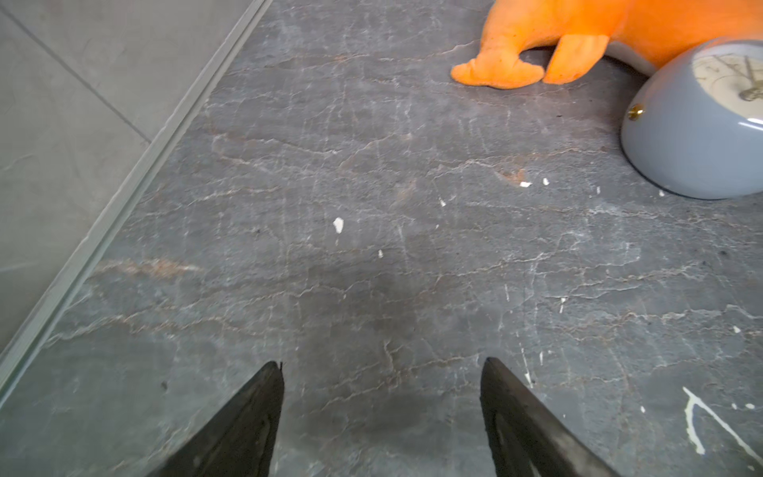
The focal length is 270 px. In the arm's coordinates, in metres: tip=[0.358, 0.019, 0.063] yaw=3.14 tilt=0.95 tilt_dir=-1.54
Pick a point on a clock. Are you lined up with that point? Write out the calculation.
Clock: at (692, 123)
Spot straight below the gripper: (385, 377)
Error right in the image ~ 0.175 m
Error up in the image ~ 0.117 m
Image right, in the arm's axes = (cos(yaw), sin(yaw)) = (cos(3.14), sin(3.14)) = (-1.000, 0.002)
Image up, in the arm's axes = (-sin(yaw), cos(yaw)) = (-0.002, -1.000)
Move = error right * image right + error up * image up = 0.175 * (-1.000, 0.002) + 0.117 * (-0.002, -1.000) = (-0.175, -0.117) m
Goal = tip + move = (0.358, 0.019) + (-0.175, -0.117) = (0.183, -0.098) m
Distance to move = sqrt((-0.175)**2 + (-0.117)**2) = 0.211 m
Lined up (within 0.02 m)? 0.211 >= 0.02, so no
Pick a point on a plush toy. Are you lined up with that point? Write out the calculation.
Plush toy: at (642, 32)
Spot straight below the gripper: (385, 377)
Error right in the image ~ 0.185 m
Error up in the image ~ 0.201 m
Image right, in the arm's axes = (cos(yaw), sin(yaw)) = (cos(3.14), sin(3.14)) = (-1.000, 0.002)
Image up, in the arm's axes = (-sin(yaw), cos(yaw)) = (-0.002, -1.000)
Move = error right * image right + error up * image up = 0.185 * (-1.000, 0.002) + 0.201 * (-0.002, -1.000) = (-0.185, -0.201) m
Goal = tip + move = (0.358, 0.019) + (-0.185, -0.201) = (0.173, -0.182) m
Distance to move = sqrt((-0.185)**2 + (-0.201)**2) = 0.273 m
Lined up (within 0.02 m)? 0.273 >= 0.02, so no
